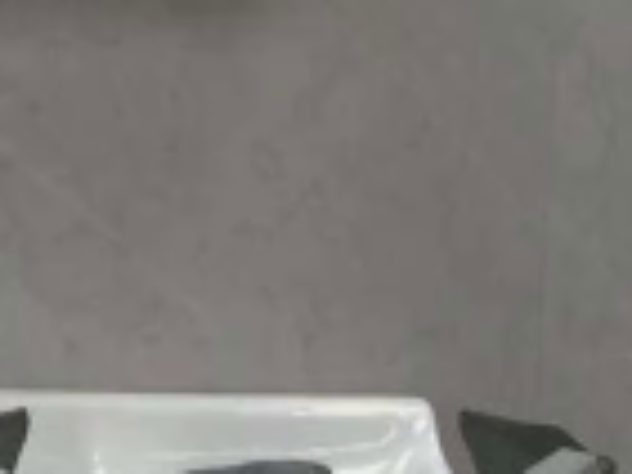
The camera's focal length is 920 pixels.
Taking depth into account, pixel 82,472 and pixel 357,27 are 13.0 inches apart.
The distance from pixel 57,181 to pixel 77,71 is 2.8 inches.
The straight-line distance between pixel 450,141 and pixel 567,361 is 6.6 inches.
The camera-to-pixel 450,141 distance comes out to 23.9 inches.
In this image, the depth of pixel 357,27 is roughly 23.2 inches.
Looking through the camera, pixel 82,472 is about 21.7 inches away.
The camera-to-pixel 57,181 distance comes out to 22.2 inches.
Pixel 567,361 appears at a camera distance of 25.1 inches.
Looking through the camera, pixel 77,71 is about 22.0 inches away.
